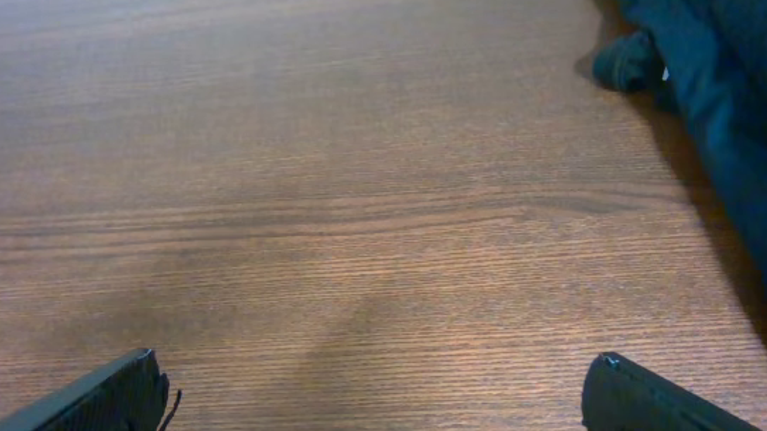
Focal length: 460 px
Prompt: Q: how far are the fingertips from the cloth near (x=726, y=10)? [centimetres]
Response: 32 cm.

